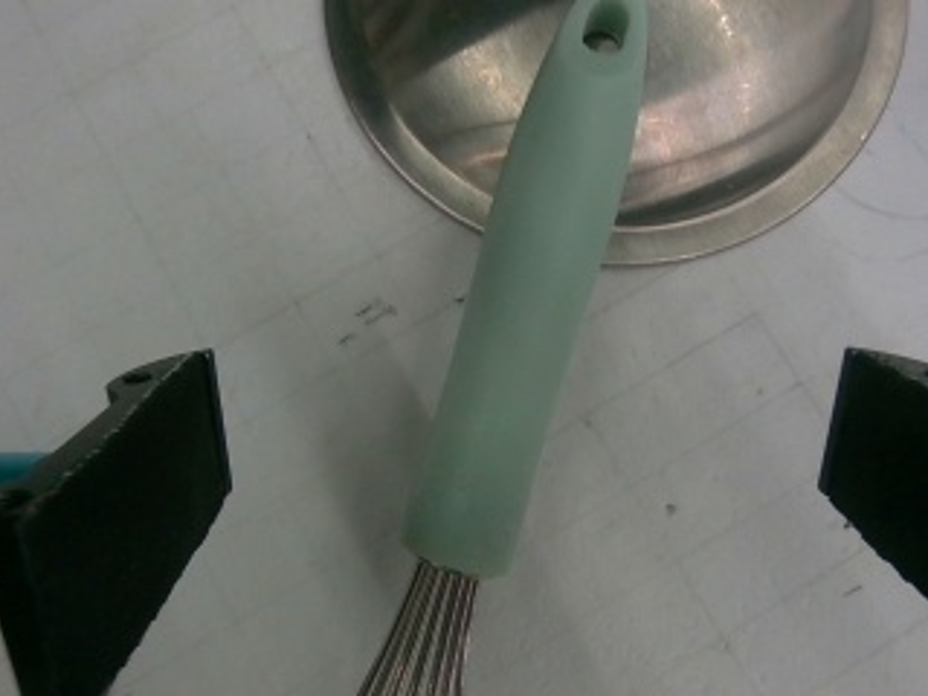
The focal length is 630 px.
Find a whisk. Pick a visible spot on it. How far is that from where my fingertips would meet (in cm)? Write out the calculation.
Where the fingertips would meet: at (504, 384), depth ≈ 11.2 cm
Whisk: at (537, 291), depth ≈ 11.2 cm
Forward = object depth - fingertip depth = 11.2 - 11.2 = 0.0 cm
Right of the fingertips ≈ 0.6 cm
Down from the fingertips ≈ -1.6 cm
Distance = √(forward² + right² + down²) = √(0.0² + 0.6² + (-1.6)²) = 1.7 cm
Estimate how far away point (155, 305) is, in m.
0.151
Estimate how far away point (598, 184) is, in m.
0.115
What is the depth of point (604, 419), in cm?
14.7
